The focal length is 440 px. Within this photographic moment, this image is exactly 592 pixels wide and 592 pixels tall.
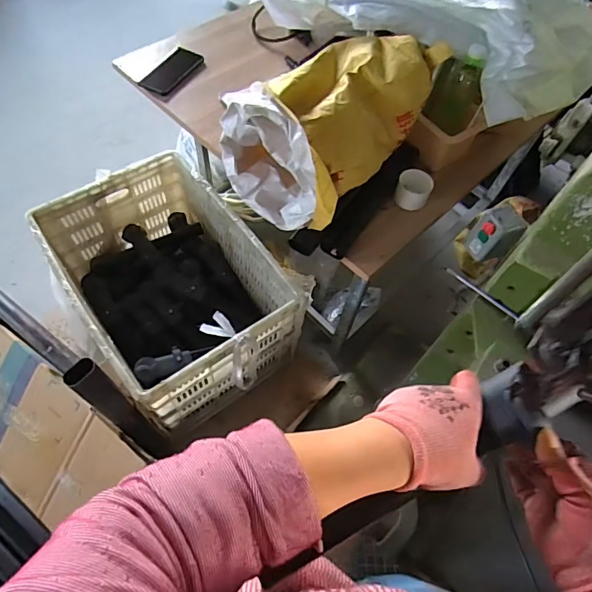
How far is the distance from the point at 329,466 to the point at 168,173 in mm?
1299

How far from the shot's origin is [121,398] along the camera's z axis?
748mm

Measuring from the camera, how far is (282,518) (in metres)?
0.27

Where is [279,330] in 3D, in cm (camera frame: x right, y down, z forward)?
(-4.6, 9.6, 122.0)

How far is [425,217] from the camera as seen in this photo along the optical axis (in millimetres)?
855

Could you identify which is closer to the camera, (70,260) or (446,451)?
(446,451)

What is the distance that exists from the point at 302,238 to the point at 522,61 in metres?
0.48

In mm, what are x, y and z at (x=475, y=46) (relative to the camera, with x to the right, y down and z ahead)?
(315, -439, 771)

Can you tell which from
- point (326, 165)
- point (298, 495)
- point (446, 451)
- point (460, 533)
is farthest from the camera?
point (460, 533)

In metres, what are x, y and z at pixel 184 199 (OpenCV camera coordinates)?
(-0.383, -0.330, 1.505)

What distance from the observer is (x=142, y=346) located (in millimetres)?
1353

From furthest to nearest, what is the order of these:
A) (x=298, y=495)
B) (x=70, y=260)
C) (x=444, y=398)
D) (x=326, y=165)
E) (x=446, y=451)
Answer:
1. (x=70, y=260)
2. (x=326, y=165)
3. (x=444, y=398)
4. (x=446, y=451)
5. (x=298, y=495)

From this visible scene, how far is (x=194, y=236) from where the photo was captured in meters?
1.56

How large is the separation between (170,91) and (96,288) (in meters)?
0.69

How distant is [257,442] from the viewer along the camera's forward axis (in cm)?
29.6

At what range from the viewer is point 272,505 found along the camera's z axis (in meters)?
0.27

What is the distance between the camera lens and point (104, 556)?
0.727ft

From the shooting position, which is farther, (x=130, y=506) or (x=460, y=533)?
(x=460, y=533)

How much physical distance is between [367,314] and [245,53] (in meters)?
0.84

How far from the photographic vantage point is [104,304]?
135.7 cm

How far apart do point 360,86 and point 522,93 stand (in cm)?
32.0

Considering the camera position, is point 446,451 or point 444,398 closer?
point 446,451

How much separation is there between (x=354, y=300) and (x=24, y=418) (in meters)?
0.80
